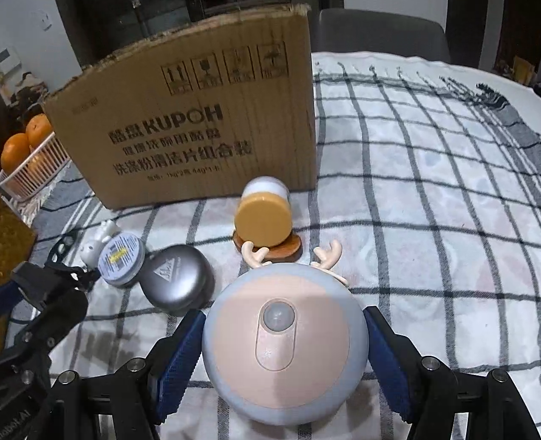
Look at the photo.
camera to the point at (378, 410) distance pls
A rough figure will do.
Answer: Looks like 5 in.
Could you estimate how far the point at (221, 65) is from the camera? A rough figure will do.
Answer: Somewhere near 5 in.
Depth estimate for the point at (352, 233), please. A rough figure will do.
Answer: 8 in, roughly.
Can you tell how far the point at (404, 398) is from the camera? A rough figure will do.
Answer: The camera is 2 in from the point at (404, 398).
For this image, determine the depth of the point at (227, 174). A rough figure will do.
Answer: 8 in, roughly.
